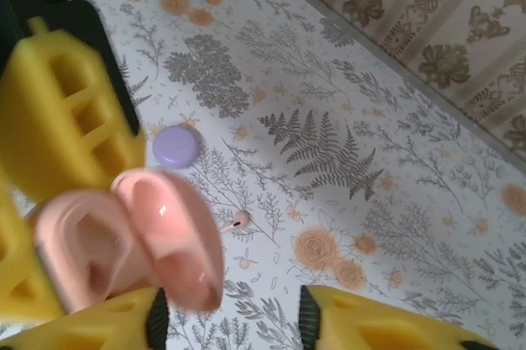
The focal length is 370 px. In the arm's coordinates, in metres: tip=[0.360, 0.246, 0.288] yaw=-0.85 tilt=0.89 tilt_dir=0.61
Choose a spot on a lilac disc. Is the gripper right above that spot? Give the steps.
Lilac disc: at (176, 144)
Spot straight below the gripper: (230, 306)
Offset right in the picture ≈ -0.024 m
Offset up in the picture ≈ 0.181 m
Picture right, in the arm's axes = (cos(yaw), sin(yaw)) = (cos(-0.85), sin(-0.85)) = (0.660, -0.751)
Picture up, in the arm's axes = (-sin(yaw), cos(yaw)) = (0.751, 0.660)
Move = offset right × picture right + offset up × picture up = -0.024 × (0.660, -0.751) + 0.181 × (0.751, 0.660) = (0.120, 0.137) m
Goal = tip + move = (0.360, 0.246) + (0.120, 0.137) = (0.480, 0.383) m
Length of the move = √(0.120² + 0.137²) = 0.182 m
Lined up (within 0.02 m)? 0.182 ≥ 0.02, so no
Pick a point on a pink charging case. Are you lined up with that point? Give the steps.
Pink charging case: at (147, 232)
Spot straight below the gripper: (230, 306)
Offset right in the picture ≈ -0.023 m
Offset up in the picture ≈ 0.018 m
Picture right, in the arm's axes = (cos(yaw), sin(yaw)) = (cos(-0.85), sin(-0.85)) = (0.660, -0.751)
Picture up, in the arm's axes = (-sin(yaw), cos(yaw)) = (0.751, 0.660)
Move = offset right × picture right + offset up × picture up = -0.023 × (0.660, -0.751) + 0.018 × (0.751, 0.660) = (-0.002, 0.029) m
Goal = tip + move = (0.360, 0.246) + (-0.002, 0.029) = (0.358, 0.275) m
Length of the move = √((-0.002)² + 0.029²) = 0.029 m
Lined up (within 0.02 m)? 0.029 ≥ 0.02, so no
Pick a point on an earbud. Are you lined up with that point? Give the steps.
Earbud: at (240, 221)
Spot straight below the gripper: (230, 306)
Offset right in the picture ≈ 0.045 m
Offset up in the picture ≈ 0.101 m
Picture right, in the arm's axes = (cos(yaw), sin(yaw)) = (cos(-0.85), sin(-0.85)) = (0.660, -0.751)
Picture up, in the arm's axes = (-sin(yaw), cos(yaw)) = (0.751, 0.660)
Move = offset right × picture right + offset up × picture up = 0.045 × (0.660, -0.751) + 0.101 × (0.751, 0.660) = (0.106, 0.033) m
Goal = tip + move = (0.360, 0.246) + (0.106, 0.033) = (0.466, 0.279) m
Length of the move = √(0.106² + 0.033²) = 0.111 m
Lined up (within 0.02 m)? 0.111 ≥ 0.02, so no
